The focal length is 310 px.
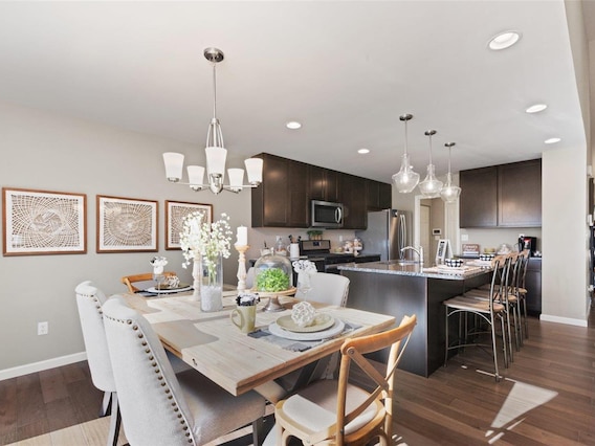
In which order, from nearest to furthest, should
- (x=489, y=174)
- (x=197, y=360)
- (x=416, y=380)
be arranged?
(x=197, y=360) < (x=416, y=380) < (x=489, y=174)

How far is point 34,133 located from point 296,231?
3.55 meters

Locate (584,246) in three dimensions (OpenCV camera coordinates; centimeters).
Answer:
(366, 30, 399)

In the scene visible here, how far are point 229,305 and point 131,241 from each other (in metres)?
1.87

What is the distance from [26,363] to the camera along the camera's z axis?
2.68 metres

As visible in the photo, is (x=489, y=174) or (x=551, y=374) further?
(x=489, y=174)

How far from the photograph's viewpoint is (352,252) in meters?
5.83

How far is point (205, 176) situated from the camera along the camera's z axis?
151 inches

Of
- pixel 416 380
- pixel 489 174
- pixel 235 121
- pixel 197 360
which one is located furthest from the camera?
pixel 489 174

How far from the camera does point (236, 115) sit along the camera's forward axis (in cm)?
290

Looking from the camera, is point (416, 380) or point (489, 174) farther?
point (489, 174)

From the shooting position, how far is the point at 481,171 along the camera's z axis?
524 cm

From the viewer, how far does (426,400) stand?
7.43 feet

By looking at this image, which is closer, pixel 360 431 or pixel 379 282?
pixel 360 431

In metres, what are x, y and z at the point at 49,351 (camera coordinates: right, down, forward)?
(-2.32, 1.20, 2.80)

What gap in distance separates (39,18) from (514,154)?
530 centimetres

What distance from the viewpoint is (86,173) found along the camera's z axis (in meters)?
3.00

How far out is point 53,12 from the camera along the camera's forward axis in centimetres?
154

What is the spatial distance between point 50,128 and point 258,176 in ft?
7.04

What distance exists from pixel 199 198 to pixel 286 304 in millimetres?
2257

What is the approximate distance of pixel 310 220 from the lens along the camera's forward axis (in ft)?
16.0

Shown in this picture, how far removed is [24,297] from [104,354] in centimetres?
175

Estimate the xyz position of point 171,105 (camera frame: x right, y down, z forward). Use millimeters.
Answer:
(-1107, -1034, 2651)
